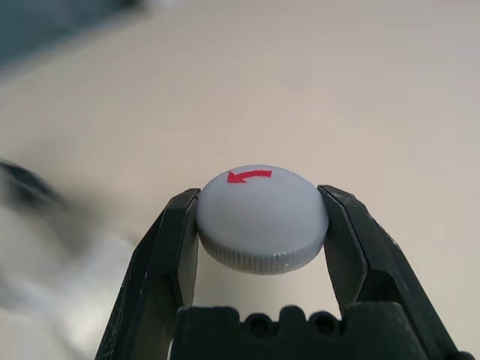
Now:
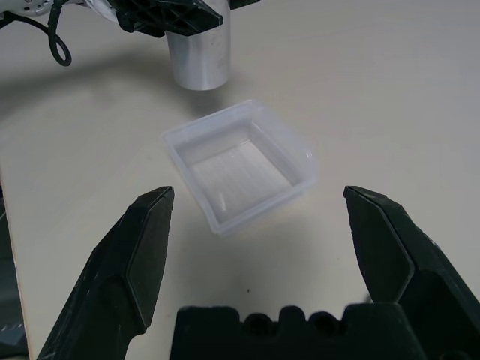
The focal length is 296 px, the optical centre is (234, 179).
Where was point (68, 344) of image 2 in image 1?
on the gripper
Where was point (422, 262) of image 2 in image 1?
on the gripper
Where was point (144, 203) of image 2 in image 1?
on the gripper
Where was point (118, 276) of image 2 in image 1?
on the gripper
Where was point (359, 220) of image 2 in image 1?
on the gripper
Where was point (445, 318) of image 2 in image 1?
on the gripper
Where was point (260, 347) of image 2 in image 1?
on the gripper
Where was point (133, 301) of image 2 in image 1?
on the gripper
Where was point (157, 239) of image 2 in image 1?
on the gripper
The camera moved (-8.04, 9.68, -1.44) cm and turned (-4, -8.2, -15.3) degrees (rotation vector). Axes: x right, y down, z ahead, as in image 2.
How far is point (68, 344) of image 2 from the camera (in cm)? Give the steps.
Same point in image 1: it moves with the camera, so can't triangulate
Estimated depth ≈ 5.9 cm
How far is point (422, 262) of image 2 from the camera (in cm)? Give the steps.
Same point in image 1: it moves with the camera, so can't triangulate
Estimated depth ≈ 7.5 cm
